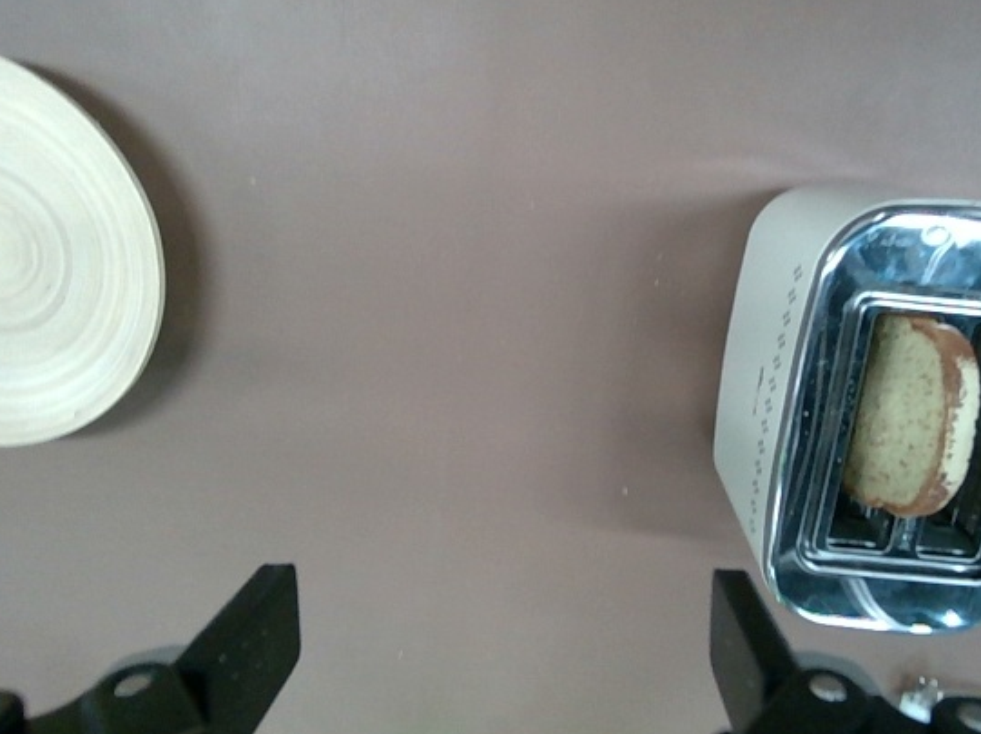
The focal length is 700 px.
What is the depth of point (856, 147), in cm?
51.7
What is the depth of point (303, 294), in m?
0.552
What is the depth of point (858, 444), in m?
0.389
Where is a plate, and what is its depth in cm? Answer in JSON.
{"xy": [67, 245], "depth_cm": 52.4}
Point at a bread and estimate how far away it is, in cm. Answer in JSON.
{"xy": [913, 434], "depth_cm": 36.0}
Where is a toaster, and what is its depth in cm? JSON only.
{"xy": [840, 254], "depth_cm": 35.7}
